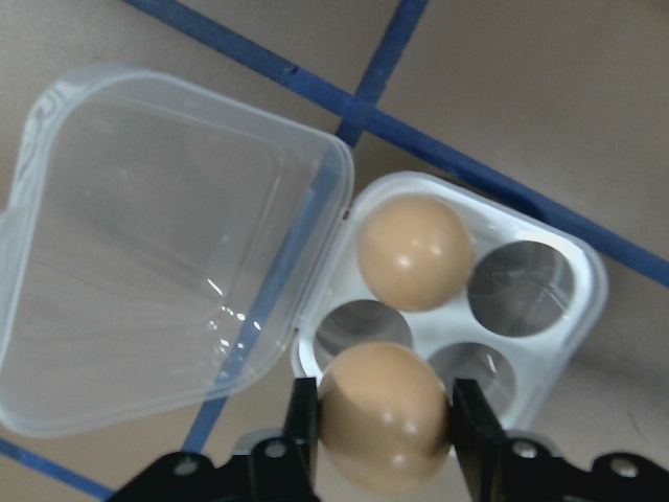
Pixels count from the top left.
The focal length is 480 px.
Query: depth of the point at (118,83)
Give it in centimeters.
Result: 20.1 cm.
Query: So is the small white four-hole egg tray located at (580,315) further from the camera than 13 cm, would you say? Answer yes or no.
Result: Yes.
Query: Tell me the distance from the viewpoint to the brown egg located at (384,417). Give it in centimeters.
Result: 14.2 cm.
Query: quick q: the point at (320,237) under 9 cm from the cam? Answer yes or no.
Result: No.
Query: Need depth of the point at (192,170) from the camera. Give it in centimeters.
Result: 20.9 cm.
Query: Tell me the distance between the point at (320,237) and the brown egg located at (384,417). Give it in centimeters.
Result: 8.7 cm.
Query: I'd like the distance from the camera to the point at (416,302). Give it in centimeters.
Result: 16.7 cm.
